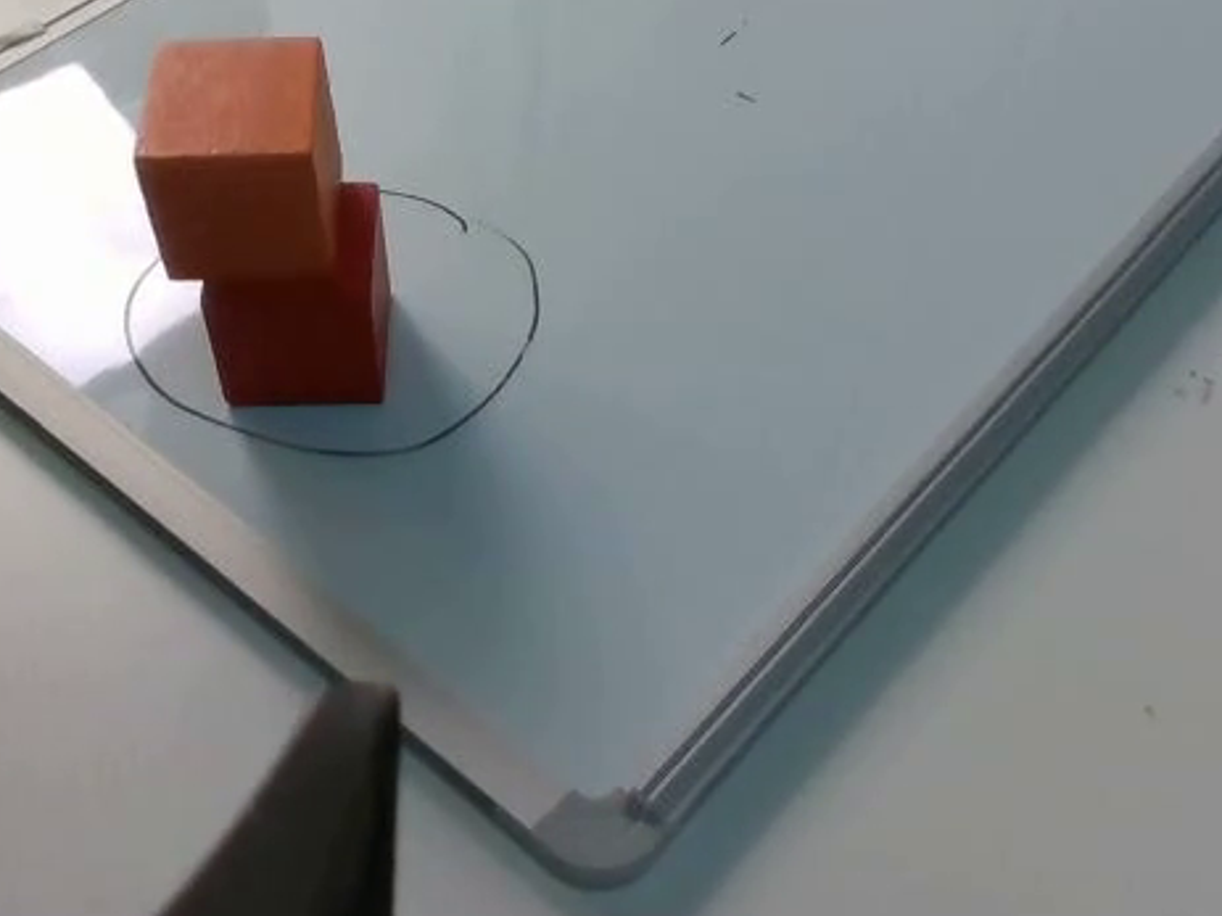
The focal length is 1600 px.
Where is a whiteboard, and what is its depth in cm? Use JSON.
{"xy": [801, 46], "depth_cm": 61.8}
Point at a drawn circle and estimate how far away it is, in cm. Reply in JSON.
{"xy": [468, 283], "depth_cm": 53.8}
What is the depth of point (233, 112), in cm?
44.4
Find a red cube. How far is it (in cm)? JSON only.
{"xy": [296, 341], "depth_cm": 48.5}
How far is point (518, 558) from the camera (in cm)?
46.6
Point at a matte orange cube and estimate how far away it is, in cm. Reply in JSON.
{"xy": [238, 149], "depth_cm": 43.4}
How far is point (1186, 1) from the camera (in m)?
0.632
